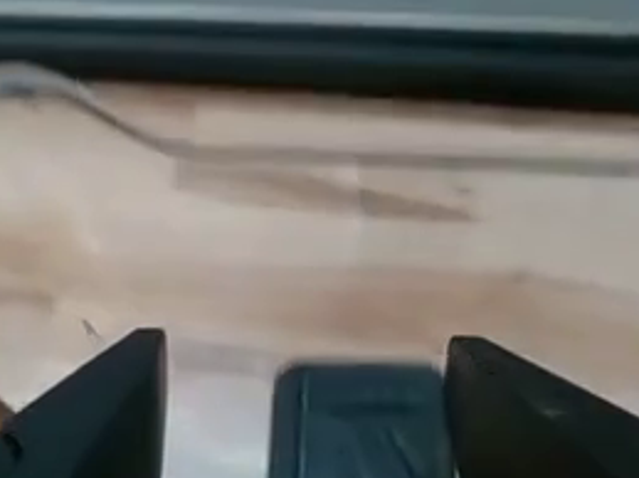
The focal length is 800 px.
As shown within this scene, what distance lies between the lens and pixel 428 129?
0.285 metres

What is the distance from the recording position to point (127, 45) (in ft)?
1.019

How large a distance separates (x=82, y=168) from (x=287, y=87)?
3.26 inches

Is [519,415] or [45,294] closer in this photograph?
[519,415]

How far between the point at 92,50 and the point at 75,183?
61 millimetres

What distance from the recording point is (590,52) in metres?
0.281

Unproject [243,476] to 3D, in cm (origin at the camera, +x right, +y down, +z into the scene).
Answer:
(-2.2, 6.6, 22.1)

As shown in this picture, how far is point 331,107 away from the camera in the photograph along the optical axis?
0.967 feet

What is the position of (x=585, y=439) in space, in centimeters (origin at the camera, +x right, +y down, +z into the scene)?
(2.4, 1.8, 7.5)

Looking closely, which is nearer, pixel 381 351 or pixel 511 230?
pixel 381 351

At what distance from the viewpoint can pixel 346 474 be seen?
0.123m

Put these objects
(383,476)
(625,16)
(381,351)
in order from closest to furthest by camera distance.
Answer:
(383,476)
(381,351)
(625,16)

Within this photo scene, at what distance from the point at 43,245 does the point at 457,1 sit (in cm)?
152.4

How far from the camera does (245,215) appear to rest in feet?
0.891

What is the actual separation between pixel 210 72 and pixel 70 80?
6.2 cm

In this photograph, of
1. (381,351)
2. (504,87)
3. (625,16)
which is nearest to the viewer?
(381,351)

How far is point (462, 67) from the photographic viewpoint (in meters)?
0.285

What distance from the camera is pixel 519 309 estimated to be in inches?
9.56

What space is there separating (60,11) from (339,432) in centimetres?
26.2

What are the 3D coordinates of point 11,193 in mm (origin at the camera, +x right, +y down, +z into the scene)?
(-115, -17, 288)

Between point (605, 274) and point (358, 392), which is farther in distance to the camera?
point (605, 274)

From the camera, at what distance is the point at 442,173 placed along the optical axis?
0.897 feet

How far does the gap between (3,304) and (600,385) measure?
0.187 metres
